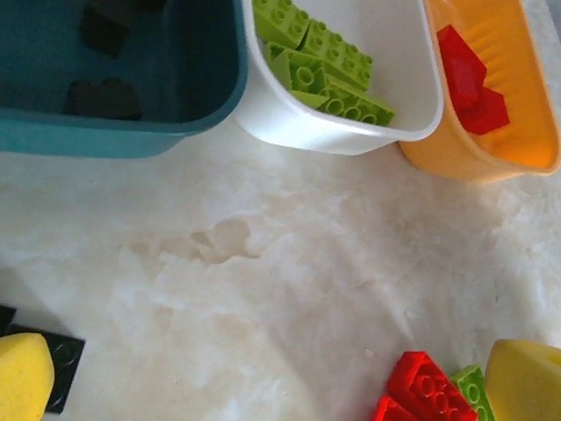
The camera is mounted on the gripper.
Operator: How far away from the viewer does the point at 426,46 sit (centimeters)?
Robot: Its depth is about 32.8 cm.
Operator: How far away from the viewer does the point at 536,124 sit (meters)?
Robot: Close to 0.418 m.
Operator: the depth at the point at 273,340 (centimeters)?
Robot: About 26.7 cm from the camera.
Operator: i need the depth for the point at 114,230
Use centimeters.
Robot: About 23.3 cm.
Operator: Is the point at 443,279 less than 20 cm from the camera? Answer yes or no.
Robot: no
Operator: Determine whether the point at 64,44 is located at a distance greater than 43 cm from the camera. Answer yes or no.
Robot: no
